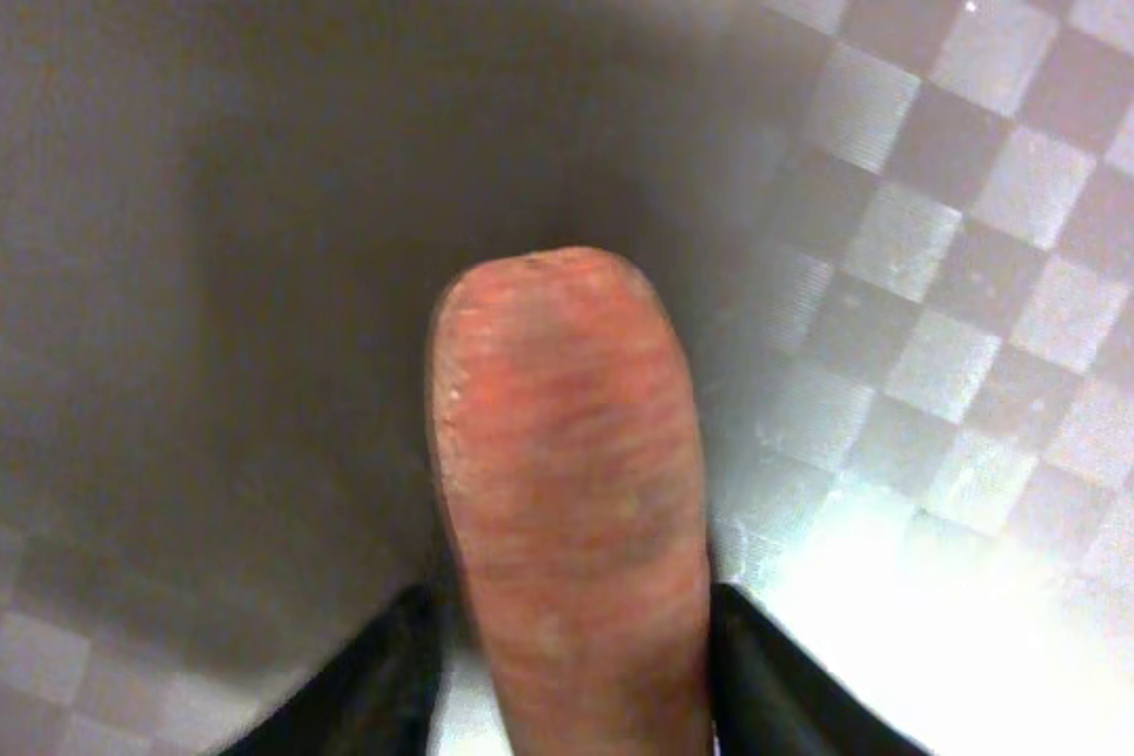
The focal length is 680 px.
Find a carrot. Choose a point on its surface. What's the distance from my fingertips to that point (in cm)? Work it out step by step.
Where the fingertips would meet: pixel (556, 620), depth ~ 9.5 cm
Carrot: pixel (561, 397), depth ~ 6.2 cm
Ahead = object depth - fingertip depth = 6.2 - 9.5 = -3.3 cm
Right of the fingertips ~ 0.1 cm
Down from the fingertips ~ -3.2 cm
Straight-line distance = sqrt(ahead**2 + right**2 + down**2) = sqrt((-3.3)**2 + 0.1**2 + (-3.2)**2) = 4.6 cm
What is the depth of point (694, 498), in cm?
7.3
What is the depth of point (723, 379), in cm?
9.0
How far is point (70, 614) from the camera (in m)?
0.096
